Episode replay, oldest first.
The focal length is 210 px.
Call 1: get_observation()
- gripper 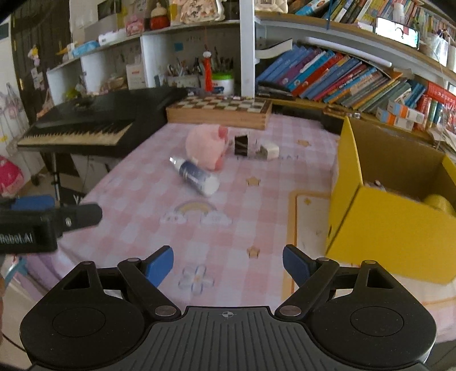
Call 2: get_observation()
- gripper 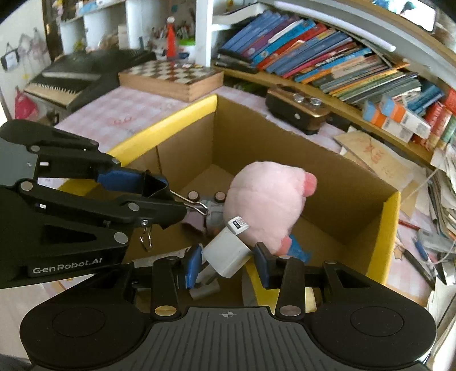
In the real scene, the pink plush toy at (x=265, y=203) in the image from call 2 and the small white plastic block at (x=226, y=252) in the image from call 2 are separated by 0.06 metres, point to point.
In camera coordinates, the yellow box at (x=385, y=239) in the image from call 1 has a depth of 0.19 metres.
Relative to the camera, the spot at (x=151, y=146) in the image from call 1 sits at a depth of 0.47 metres.
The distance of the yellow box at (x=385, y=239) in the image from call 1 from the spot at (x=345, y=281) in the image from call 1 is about 0.16 metres.
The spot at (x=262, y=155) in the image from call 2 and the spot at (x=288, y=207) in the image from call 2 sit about 0.10 metres from each other.
